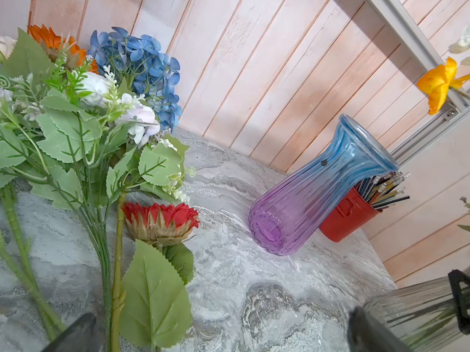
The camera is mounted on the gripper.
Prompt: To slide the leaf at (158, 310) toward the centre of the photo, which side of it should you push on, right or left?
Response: left

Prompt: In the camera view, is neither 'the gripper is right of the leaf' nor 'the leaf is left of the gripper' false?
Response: yes

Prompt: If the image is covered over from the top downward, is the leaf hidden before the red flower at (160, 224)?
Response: no

